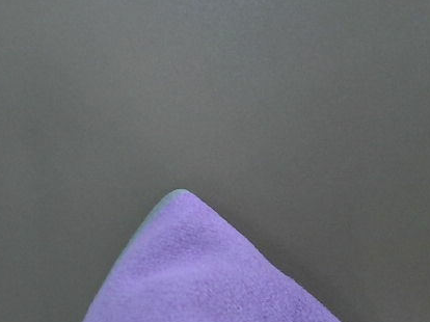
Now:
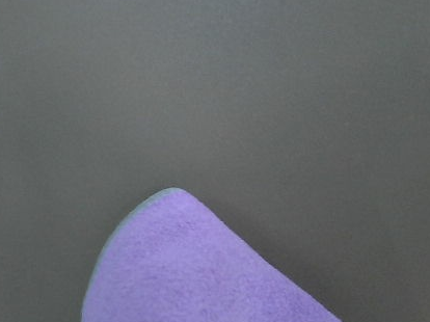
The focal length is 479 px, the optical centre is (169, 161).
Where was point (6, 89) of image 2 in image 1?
[3, 83]
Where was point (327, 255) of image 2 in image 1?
[315, 257]
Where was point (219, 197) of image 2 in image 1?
[210, 197]
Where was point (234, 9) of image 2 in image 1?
[231, 11]
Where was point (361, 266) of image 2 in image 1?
[349, 269]
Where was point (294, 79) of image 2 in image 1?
[289, 82]
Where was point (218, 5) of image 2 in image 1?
[216, 6]
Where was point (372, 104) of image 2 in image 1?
[365, 109]
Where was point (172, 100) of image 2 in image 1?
[167, 99]
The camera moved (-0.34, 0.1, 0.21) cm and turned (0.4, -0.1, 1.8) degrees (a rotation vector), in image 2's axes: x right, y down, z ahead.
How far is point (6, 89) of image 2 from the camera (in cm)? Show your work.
Match in image 1: (3, 83)
Lens distortion: small
Without the rotation = (3, 83) rotated by (-0.4, 0.1, -1.8) degrees = (2, 92)
Disparity in x = 2 - 6 = -4 px, too small to triangulate
Estimated depth ~ 26.6 cm
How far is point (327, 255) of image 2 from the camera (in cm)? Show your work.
Match in image 1: (315, 257)
Lens distortion: small
Without the rotation = (315, 257) rotated by (-0.4, 0.1, -1.8) degrees = (319, 256)
Disparity in x = 319 - 327 = -8 px, too small to triangulate
Estimated depth ~ 24.4 cm
